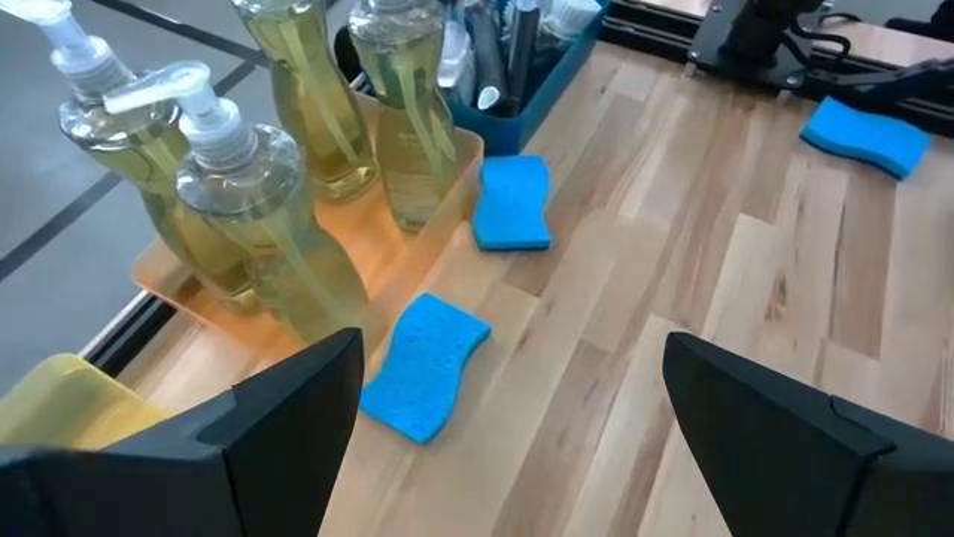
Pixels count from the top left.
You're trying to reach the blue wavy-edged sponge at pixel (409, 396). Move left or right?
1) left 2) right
1)
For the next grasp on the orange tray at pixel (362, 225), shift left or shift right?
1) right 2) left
2)
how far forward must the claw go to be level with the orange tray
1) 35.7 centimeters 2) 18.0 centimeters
1)
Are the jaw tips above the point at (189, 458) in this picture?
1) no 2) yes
2)
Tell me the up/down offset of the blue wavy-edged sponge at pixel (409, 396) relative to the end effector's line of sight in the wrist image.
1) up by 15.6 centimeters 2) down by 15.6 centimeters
2)
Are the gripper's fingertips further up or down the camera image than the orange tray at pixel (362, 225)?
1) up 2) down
2)
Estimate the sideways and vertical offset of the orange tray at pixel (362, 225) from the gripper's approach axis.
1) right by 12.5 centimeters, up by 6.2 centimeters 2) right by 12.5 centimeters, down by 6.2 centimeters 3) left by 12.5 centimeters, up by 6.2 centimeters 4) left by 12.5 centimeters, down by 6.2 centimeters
4)
